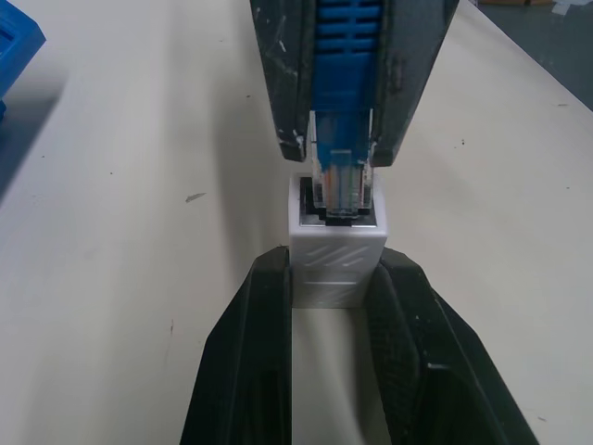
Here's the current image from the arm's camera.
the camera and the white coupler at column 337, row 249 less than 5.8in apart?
Yes
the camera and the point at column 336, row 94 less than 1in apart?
No
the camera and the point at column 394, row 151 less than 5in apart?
Yes
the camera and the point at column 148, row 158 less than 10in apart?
Yes
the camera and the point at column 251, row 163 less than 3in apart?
No
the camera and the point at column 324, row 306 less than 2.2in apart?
No
